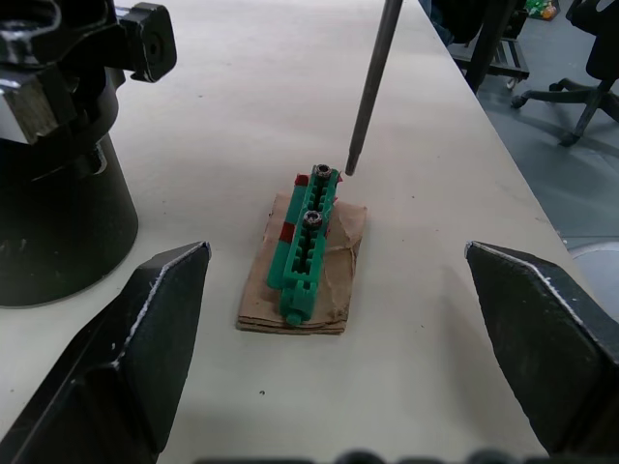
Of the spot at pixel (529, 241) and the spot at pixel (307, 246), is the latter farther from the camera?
no

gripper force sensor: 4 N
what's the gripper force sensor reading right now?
it's reading 4 N.

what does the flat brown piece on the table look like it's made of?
it looks like it's made of cardboard.

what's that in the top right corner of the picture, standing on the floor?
it's the base of a black office chair.

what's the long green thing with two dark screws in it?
it looks like a narrow green plastic part, maybe a connector or terminal strip.

